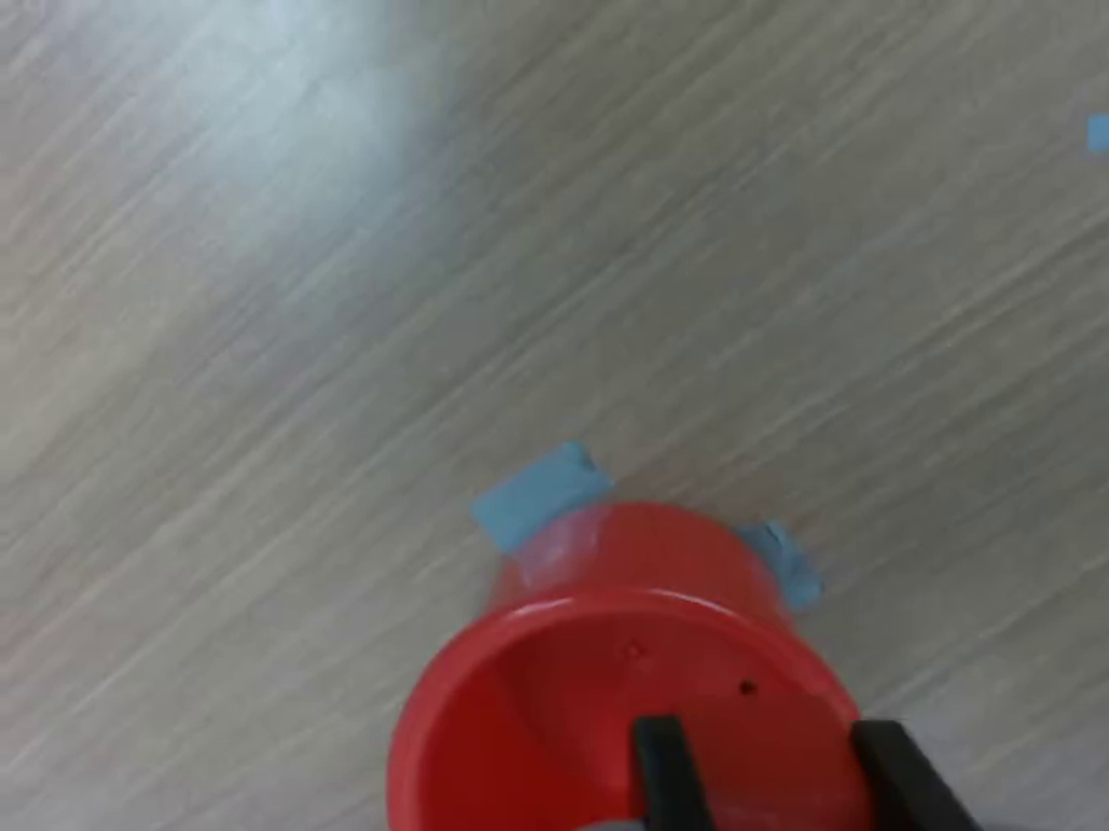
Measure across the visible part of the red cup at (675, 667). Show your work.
Real size ~ 7.4 cm
Edges: (428, 667), (825, 667)
Size in the image = 825 - 428 = 397 px
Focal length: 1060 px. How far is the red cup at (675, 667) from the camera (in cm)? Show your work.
Distance from the camera = focal length * real size / size in the image = 1060 * 7.4 / 397 = 19.8 cm
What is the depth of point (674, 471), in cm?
26.5
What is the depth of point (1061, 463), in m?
0.255
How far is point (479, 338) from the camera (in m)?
0.260
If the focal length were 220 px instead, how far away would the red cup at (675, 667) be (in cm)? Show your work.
Distance from the camera = focal length * real size / size in the image = 220 * 7.4 / 397 = 4.1 cm
